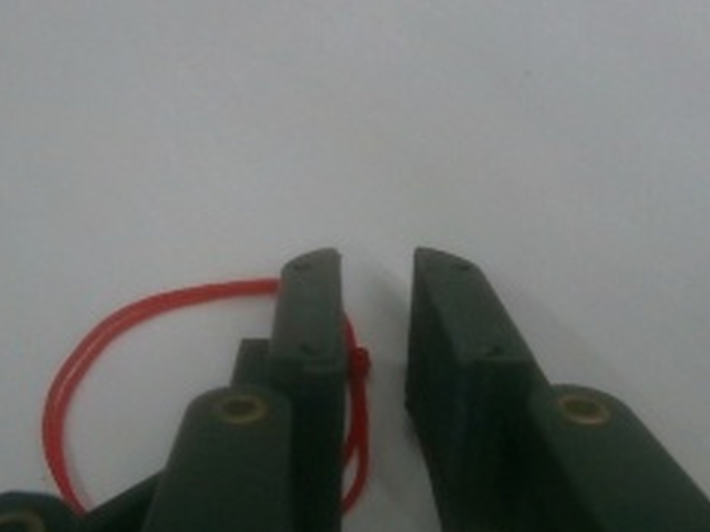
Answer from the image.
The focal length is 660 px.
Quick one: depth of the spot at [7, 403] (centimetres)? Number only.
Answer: 11.3
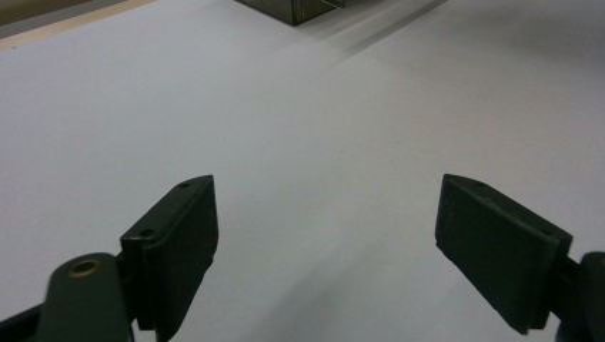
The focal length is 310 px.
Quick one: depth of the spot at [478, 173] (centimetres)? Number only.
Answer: 19.4
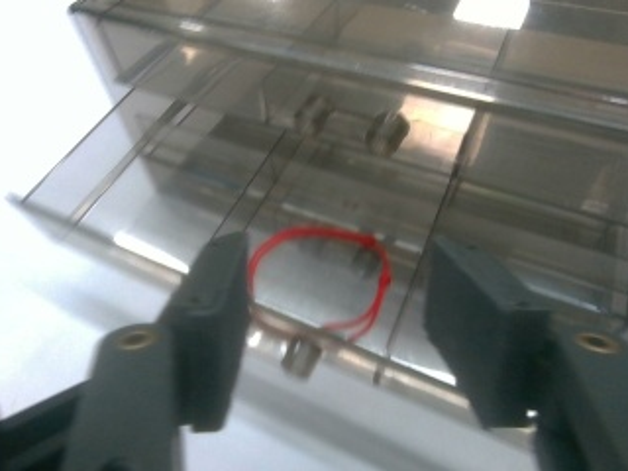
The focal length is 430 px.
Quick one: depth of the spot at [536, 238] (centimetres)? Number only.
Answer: 21.9
